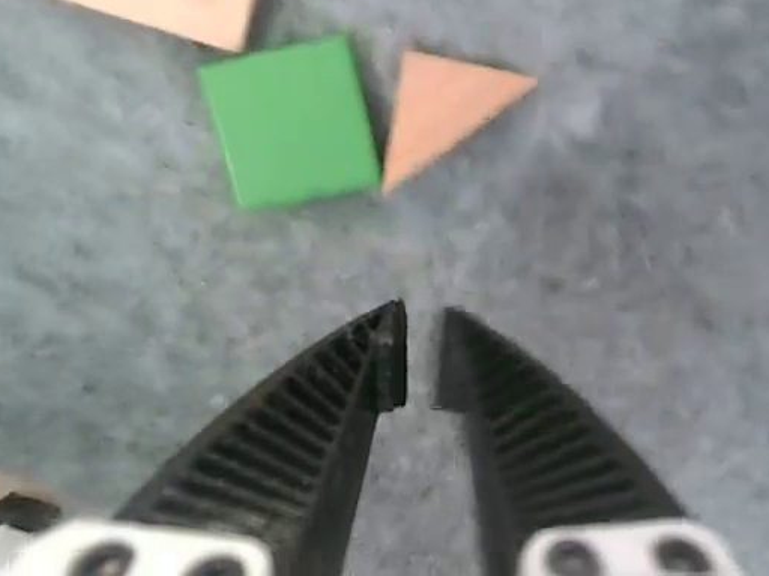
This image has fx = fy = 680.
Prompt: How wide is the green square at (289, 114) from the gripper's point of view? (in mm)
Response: 34 mm.

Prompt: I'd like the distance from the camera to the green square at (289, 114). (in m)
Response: 0.159 m.

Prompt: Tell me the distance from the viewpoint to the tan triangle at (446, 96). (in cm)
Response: 16.3 cm.

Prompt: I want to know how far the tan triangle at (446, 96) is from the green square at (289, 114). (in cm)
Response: 3.8 cm.

